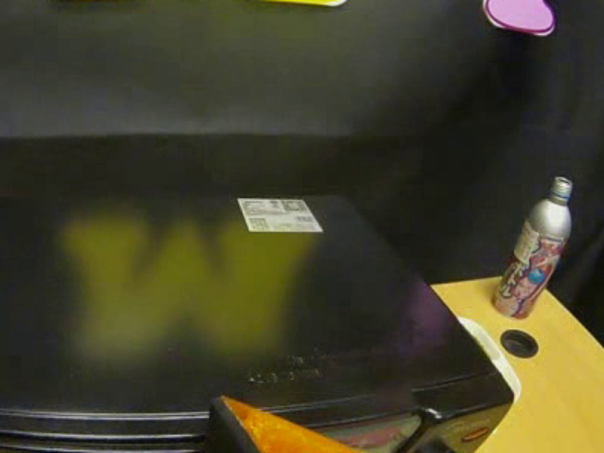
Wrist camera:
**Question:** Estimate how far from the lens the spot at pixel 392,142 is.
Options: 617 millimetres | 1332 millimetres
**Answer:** 617 millimetres

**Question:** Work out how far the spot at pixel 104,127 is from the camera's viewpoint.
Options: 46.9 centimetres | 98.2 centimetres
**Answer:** 46.9 centimetres

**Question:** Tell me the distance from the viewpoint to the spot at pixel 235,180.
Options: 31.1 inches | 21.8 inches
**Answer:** 21.8 inches

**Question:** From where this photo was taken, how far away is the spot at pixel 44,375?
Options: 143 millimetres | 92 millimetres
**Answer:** 143 millimetres

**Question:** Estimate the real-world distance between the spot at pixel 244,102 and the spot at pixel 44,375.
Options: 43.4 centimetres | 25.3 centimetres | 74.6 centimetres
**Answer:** 43.4 centimetres

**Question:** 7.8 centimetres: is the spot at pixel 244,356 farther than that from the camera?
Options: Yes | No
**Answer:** Yes

